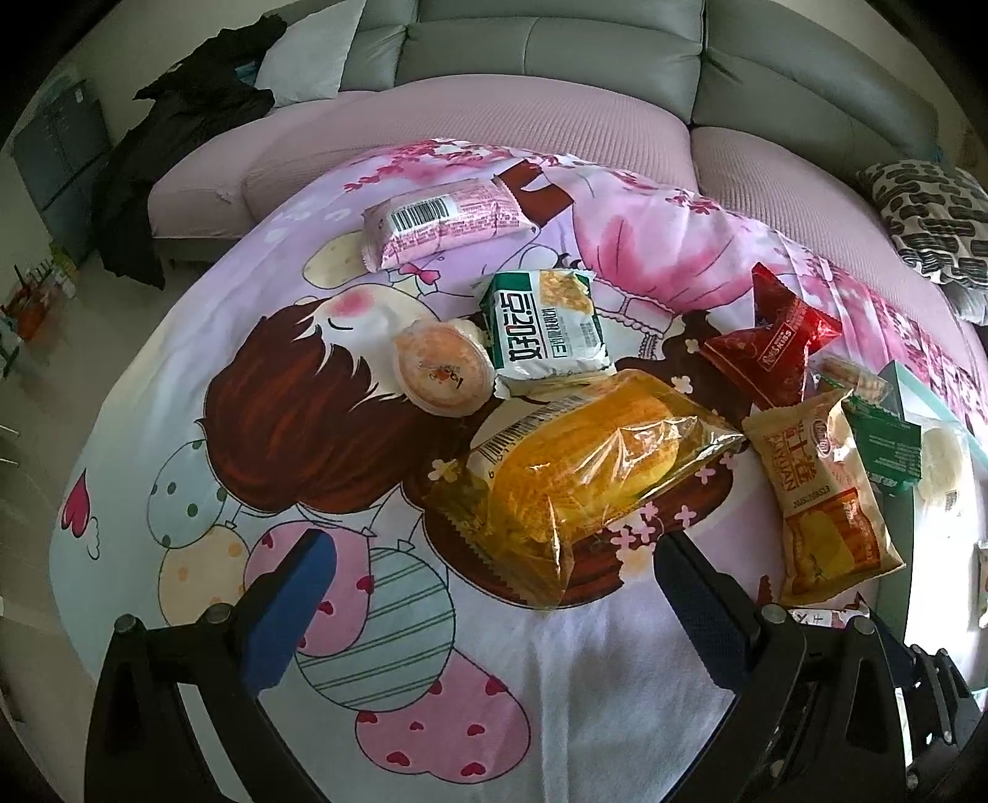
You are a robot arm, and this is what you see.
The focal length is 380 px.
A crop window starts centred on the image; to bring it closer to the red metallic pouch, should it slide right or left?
right
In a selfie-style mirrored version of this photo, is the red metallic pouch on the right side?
no
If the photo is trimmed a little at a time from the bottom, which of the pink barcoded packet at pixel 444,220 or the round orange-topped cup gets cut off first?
the round orange-topped cup
